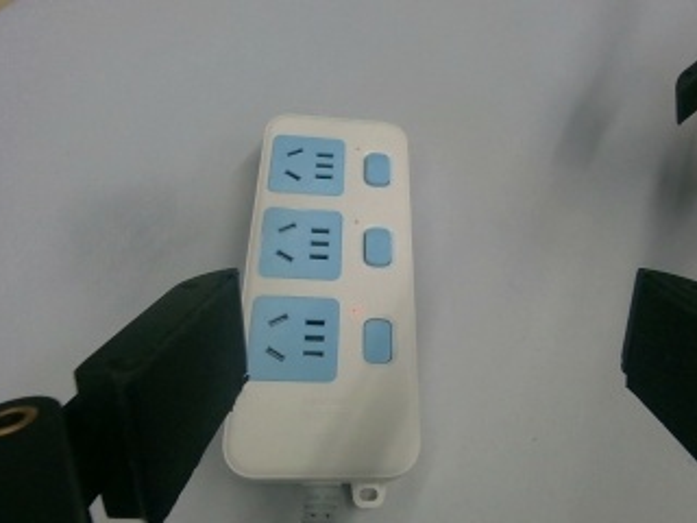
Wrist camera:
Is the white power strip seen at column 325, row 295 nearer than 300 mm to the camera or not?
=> yep
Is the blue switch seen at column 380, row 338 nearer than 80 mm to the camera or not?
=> nope
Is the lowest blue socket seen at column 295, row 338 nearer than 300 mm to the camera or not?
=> yep
